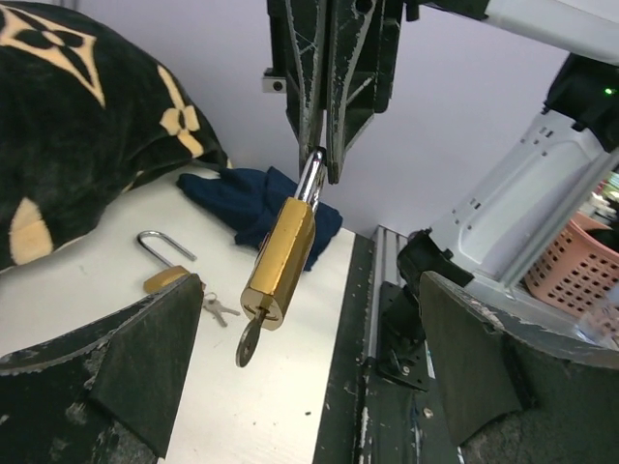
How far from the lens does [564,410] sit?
6.1 centimetres

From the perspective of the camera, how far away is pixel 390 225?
2.689 feet

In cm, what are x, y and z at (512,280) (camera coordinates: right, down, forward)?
(41.2, 10.4, 78.6)

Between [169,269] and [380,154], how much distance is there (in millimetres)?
467

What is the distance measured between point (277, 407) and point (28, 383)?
0.356m

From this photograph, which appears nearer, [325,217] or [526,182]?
[526,182]

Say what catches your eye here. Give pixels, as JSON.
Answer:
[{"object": "key", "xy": [247, 344]}]

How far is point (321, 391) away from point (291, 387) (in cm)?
3.5

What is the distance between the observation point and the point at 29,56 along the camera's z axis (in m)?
0.367

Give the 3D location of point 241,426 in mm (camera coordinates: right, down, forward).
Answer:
(-69, 182, 348)

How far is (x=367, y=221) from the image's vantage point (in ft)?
2.705

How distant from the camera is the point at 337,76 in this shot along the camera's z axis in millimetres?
170

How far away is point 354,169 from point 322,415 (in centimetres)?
50.1

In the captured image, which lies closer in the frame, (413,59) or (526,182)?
(526,182)

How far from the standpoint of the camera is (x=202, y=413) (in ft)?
1.133

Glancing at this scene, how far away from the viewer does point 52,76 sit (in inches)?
14.88

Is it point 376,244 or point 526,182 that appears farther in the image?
point 376,244

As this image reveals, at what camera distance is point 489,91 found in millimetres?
663
